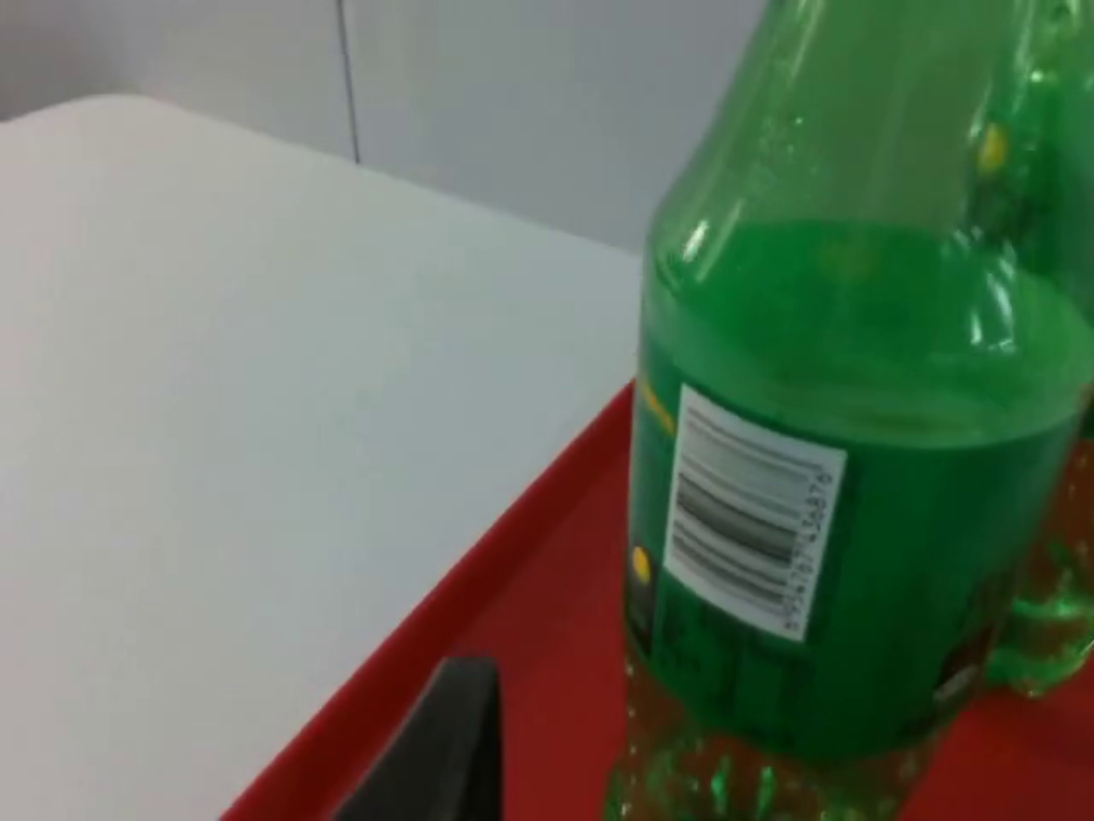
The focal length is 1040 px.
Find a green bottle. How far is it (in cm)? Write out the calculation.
Pixel: (840, 567)
Edge pixels: (634, 394), (1077, 427)
Size in the image = sqrt((1077 - 634)^2 + (427 - 394)^2) = 444 px
Physical size: about 5.8 cm
Distance from the camera = focal length * physical size / size in the image = 1040 * 5.8 / 444 = 13.6 cm
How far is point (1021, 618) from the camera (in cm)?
26.4
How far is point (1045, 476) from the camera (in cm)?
13.6
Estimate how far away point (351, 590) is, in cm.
31.7
